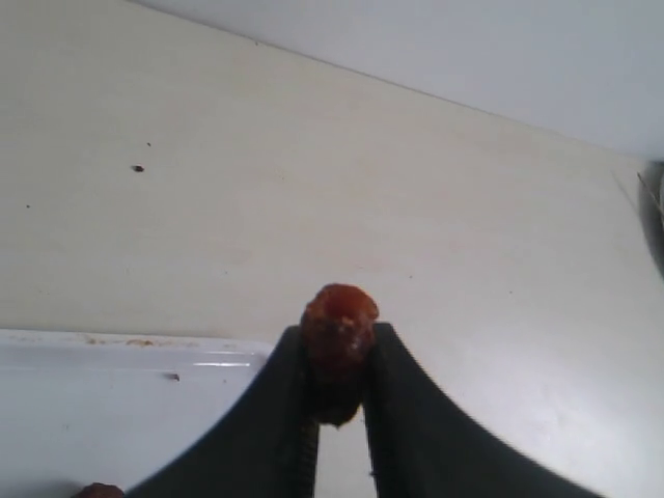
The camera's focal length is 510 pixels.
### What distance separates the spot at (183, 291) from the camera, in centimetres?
28cm

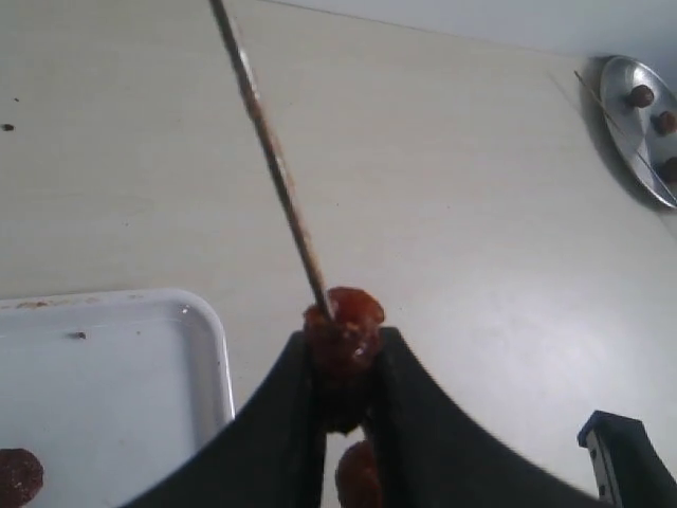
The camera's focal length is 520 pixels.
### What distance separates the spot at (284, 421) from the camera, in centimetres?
8cm

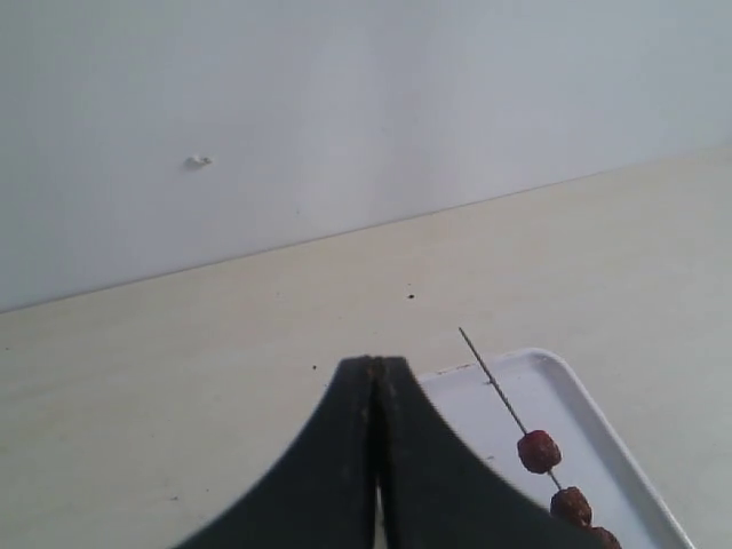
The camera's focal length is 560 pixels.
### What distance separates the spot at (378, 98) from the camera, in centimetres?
53cm

